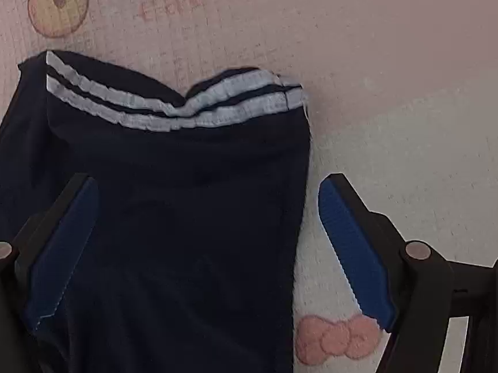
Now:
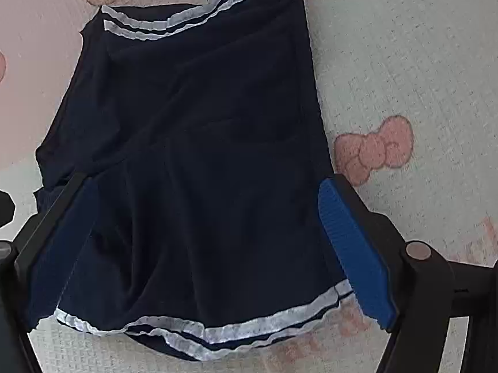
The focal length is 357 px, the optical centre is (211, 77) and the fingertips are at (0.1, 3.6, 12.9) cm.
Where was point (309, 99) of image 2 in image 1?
[284, 278]
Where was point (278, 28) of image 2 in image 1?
[270, 185]
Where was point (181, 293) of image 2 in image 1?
out of view
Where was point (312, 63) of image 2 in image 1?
[299, 228]
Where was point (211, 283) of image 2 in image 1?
out of view
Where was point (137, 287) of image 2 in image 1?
out of view
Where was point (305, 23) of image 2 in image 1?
[305, 172]
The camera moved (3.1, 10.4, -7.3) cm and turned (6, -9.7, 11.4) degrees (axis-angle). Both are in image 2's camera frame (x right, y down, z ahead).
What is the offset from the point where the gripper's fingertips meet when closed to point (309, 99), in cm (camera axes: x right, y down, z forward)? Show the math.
In image 1: (284, 278)
Lens distortion: too large to triangulate
Depth ≈ 22.5 cm
Right of the camera ≈ 6.3 cm
Down from the camera ≈ 1.5 cm
From the fingertips = (right, down, depth) - fingertips = (6.3, 1.5, 22.5) - (0.1, 3.6, 12.9) = (6.2, -2.1, 9.6) cm
Between the fingers? no
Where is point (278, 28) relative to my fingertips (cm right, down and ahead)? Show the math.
In image 1: (270, 185)
Lens distortion: small
Corrected for the turn = (270, 185) rotated by (-6, 9.7, -11.4) degrees = (364, 212)
Shift in y = 212 - 28 = 184 px
Pixels from centre = 212 - 77 = 135 px
Depth = (focal length × move down - pixels from centre × move ahead) / shift = (357 × 10.4 - 135 × (-7.3)) / 184 = (3712.8 - (-985.5)) / 184 = 4698.3 / 184 = 25.5 cm
Right of the camera ≈ 4.9 cm
Down from the camera ≈ -3.6 cm
From the fingertips = (right, down, depth) - fingertips = (4.9, -3.6, 25.5) - (0.1, 3.6, 12.9) = (4.8, -7.2, 12.6) cm
Between the fingers? no
